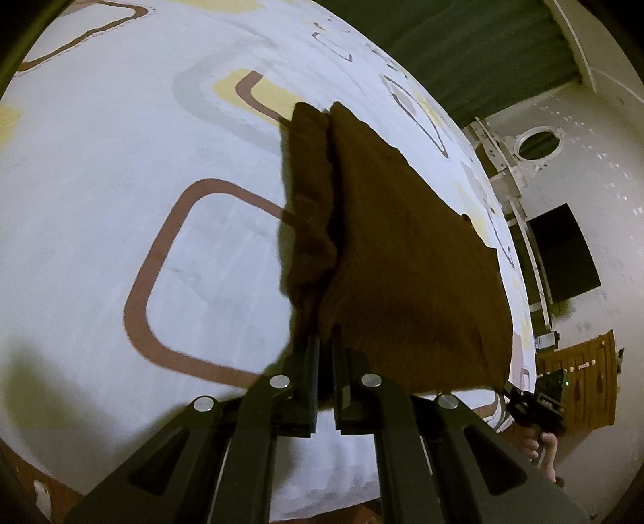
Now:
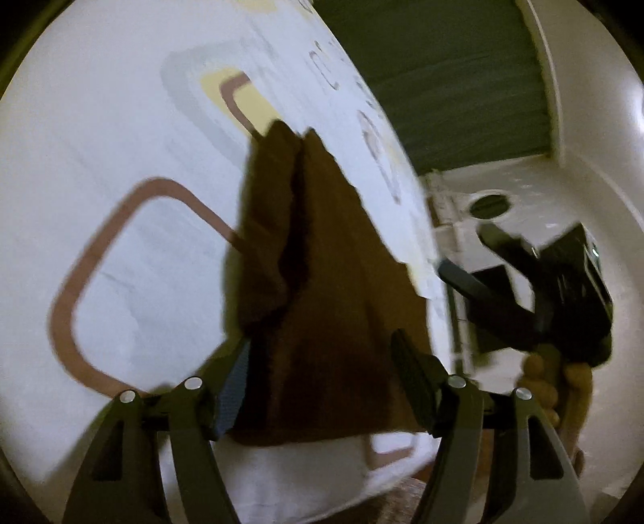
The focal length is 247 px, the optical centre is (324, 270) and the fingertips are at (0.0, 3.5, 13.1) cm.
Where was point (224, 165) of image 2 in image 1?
[261, 155]
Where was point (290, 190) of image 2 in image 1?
[328, 162]
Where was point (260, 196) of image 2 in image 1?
[301, 173]
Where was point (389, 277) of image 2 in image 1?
[448, 230]
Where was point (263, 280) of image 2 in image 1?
[317, 246]
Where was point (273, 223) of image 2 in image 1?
[319, 194]
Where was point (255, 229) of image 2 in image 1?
[303, 203]
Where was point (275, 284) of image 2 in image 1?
[329, 248]
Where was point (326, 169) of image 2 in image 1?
[360, 136]
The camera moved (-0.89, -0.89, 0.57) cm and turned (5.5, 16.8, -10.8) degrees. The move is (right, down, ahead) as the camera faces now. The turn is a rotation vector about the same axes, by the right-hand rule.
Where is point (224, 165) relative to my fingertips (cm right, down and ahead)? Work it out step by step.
Same point in image 1: (261, 155)
Lens distortion: too large to triangulate
Depth by eye ≈ 12.8 cm
Right of the camera ≈ -5.9 cm
Down from the camera ≈ -6.1 cm
From the fingertips = (right, down, depth) - fingertips = (-5.9, -6.1, 12.8) - (0.0, 3.5, 13.1) = (-5.9, -9.6, -0.3) cm
Between the fingers? no
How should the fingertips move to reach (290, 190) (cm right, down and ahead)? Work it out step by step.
Same point in image 1: (328, 162)
Lens distortion: too large to triangulate
Depth by eye ≈ 16.0 cm
Right of the camera ≈ -2.3 cm
Down from the camera ≈ -5.4 cm
From the fingertips = (right, down, depth) - fingertips = (-2.3, -5.4, 16.0) - (0.0, 3.5, 13.1) = (-2.3, -8.9, 2.9) cm
Between the fingers? no
